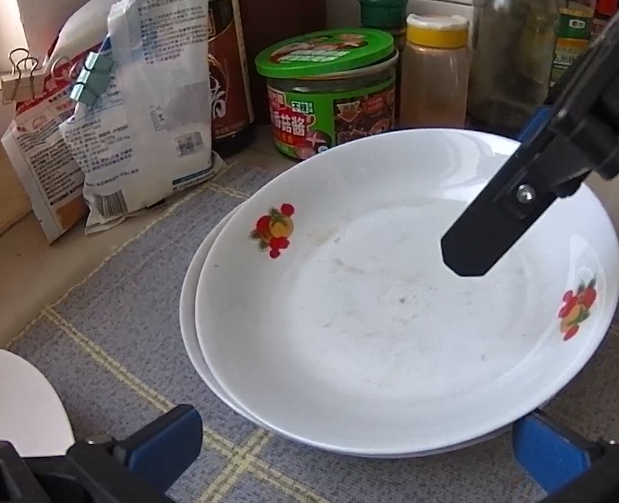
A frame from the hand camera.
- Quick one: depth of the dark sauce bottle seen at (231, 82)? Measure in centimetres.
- 33.9 cm
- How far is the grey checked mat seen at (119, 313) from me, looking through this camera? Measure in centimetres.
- 24.8 cm
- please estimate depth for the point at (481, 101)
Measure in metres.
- 0.361 m
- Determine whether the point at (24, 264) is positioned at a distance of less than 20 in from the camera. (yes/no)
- yes
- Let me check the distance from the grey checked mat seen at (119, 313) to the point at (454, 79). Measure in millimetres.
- 284 mm
